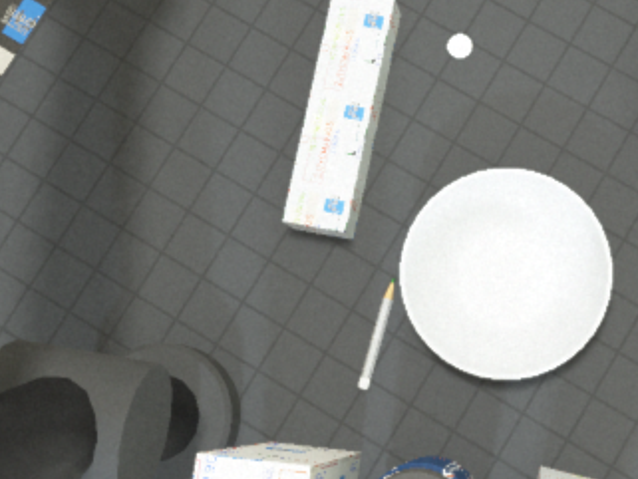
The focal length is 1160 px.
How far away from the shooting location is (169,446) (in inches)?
33.58

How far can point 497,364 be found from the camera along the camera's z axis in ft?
2.862

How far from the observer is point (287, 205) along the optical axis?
35.52 inches

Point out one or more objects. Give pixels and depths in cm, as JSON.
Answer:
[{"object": "pencil", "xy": [376, 338], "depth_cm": 90.9}]

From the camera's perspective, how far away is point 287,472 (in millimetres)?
714

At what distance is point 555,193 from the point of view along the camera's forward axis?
2.880 feet

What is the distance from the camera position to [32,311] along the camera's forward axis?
97.3 cm

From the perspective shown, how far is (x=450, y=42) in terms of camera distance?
3.073 ft

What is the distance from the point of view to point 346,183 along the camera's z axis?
89.6cm
